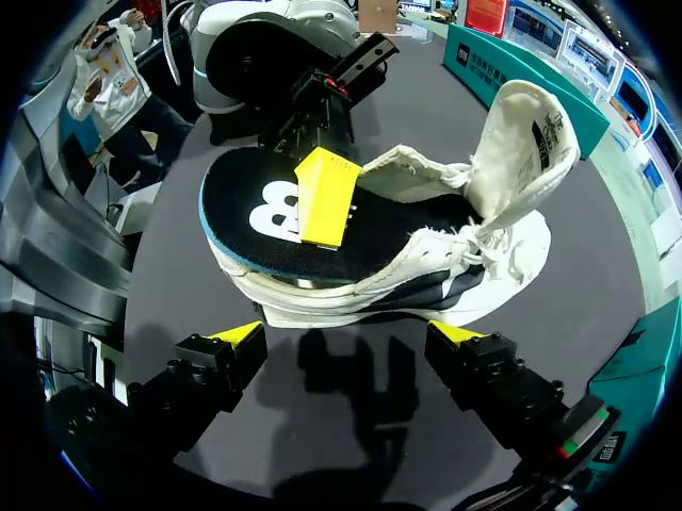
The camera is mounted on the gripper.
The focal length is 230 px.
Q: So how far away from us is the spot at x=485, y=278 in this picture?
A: 13.9 cm
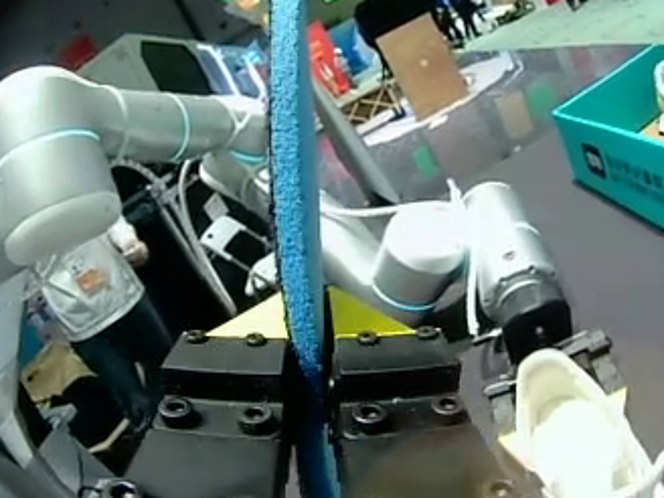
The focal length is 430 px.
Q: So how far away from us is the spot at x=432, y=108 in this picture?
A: 481.0 cm
